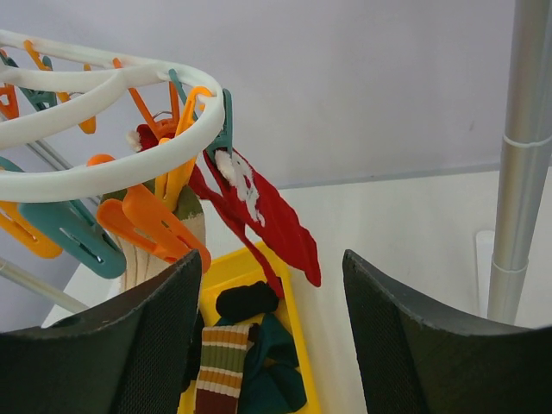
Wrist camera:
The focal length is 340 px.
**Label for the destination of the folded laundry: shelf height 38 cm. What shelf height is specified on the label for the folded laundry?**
38 cm

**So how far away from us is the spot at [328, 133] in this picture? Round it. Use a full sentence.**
In camera coordinates, the spot at [328, 133] has a depth of 66 centimetres.

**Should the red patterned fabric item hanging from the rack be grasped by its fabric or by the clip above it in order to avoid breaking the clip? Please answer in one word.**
Fabric

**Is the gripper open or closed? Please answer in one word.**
Open

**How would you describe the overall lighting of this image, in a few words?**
Somewhat dim and muted

